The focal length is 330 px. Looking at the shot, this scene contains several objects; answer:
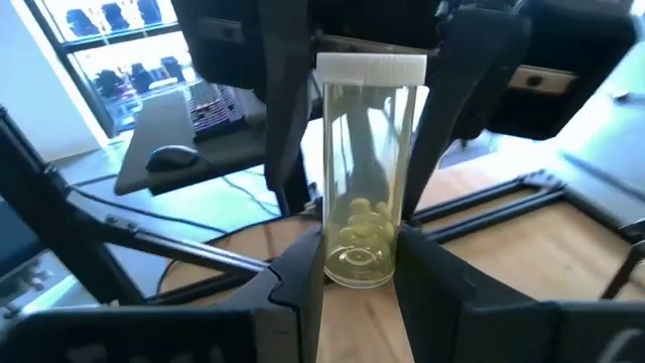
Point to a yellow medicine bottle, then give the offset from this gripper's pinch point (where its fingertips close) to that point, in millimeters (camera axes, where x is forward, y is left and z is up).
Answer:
(368, 172), offset (-20, 0, 21)

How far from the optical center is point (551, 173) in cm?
62.5

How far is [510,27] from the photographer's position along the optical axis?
0.124 meters

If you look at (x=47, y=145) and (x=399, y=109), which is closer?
(x=399, y=109)

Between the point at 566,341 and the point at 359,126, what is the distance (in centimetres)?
6.1

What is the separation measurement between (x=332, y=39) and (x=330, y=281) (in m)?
0.436

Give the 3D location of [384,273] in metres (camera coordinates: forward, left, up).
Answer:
(0.098, -0.017, -0.028)

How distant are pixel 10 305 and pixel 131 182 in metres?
0.992

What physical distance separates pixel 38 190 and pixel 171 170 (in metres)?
0.438

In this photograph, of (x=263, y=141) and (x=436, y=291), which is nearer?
(x=436, y=291)

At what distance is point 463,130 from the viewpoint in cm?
14.2

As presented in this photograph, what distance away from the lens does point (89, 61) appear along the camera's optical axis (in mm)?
3015

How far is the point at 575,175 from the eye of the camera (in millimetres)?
1913

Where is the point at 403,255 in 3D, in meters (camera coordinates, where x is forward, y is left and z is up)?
(0.089, -0.020, -0.020)

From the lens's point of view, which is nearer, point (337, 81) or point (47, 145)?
point (337, 81)

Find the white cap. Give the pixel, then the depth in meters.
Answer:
[372, 69], 0.077 meters

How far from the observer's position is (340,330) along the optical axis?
452 mm

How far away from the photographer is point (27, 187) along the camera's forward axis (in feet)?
0.994

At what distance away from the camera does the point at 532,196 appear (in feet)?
1.955
